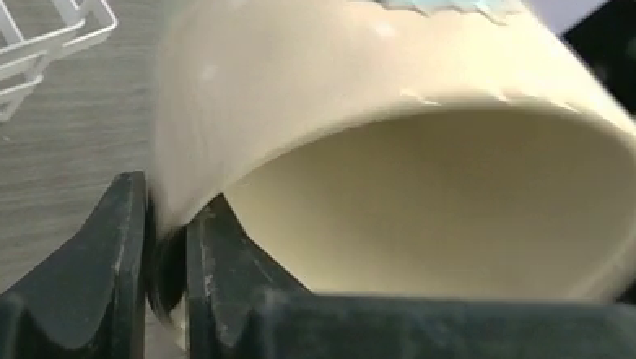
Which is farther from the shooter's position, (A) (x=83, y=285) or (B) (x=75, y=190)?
(B) (x=75, y=190)

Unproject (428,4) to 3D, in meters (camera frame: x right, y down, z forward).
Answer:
(0.018, -0.029, 0.119)

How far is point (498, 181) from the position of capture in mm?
161

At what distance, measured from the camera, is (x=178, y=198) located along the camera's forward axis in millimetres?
114

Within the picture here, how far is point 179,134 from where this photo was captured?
4.68 inches

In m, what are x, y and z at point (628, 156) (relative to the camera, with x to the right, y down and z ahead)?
(0.051, -0.004, 0.131)

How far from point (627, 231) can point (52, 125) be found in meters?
0.348

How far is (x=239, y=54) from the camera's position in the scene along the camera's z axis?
0.118 m

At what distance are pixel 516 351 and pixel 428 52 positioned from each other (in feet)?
0.258

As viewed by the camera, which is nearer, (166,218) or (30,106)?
(166,218)

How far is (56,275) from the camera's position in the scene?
0.286ft

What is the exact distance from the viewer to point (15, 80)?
40.3cm

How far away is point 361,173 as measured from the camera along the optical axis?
0.573 feet

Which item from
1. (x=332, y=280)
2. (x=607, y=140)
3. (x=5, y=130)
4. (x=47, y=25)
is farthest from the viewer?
(x=47, y=25)

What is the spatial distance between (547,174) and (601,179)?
1.2 centimetres

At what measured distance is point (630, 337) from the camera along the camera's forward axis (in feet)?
0.126

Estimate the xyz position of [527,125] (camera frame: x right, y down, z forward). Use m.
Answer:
(0.042, -0.011, 0.154)

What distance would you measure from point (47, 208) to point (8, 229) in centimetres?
2.8

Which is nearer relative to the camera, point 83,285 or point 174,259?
point 83,285

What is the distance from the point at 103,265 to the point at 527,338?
6.7 cm

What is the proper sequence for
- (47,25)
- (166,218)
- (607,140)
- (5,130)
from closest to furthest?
(166,218), (607,140), (5,130), (47,25)

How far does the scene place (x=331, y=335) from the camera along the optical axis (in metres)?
0.035
